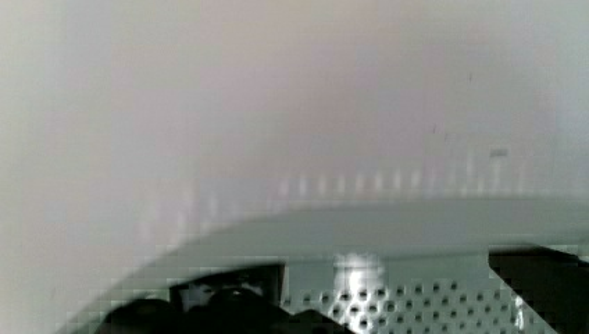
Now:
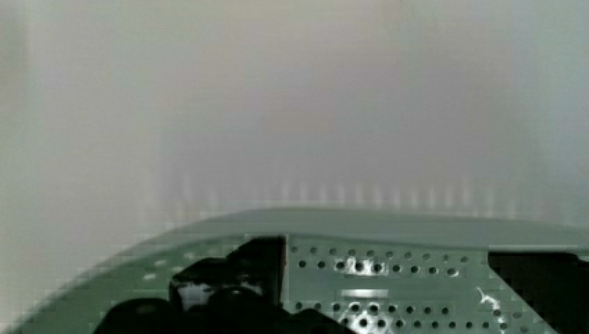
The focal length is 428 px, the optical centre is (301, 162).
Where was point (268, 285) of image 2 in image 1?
on the gripper
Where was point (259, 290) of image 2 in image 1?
on the gripper
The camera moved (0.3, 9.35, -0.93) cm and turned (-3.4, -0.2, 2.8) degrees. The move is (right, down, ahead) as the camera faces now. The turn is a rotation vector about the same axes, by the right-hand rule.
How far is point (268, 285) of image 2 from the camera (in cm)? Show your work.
Same point in image 1: it moves with the camera, so can't triangulate
Depth by eye ≈ 11.5 cm
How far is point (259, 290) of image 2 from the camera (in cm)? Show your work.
Same point in image 1: it moves with the camera, so can't triangulate
Depth by eye ≈ 11.0 cm
